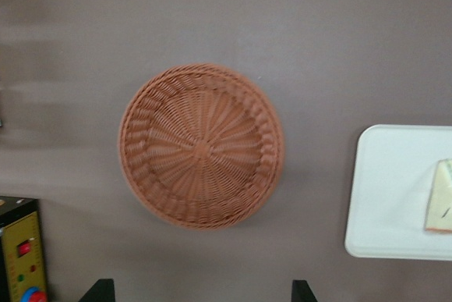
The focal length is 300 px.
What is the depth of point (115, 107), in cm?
57.5
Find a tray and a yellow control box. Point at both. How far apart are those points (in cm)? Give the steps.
Tray: pixel (386, 191), depth ≈ 58.6 cm
Yellow control box: pixel (19, 265), depth ≈ 58.4 cm
Difference across the image ≈ 72.8 cm
Depth difference = 58.6 - 58.4 = 0.2 cm
Straight-line distance = √(difference across the image² + depth difference²) = √(72.8² + 0.2²) = 72.8 cm
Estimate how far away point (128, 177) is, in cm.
55.4
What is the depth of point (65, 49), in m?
0.553
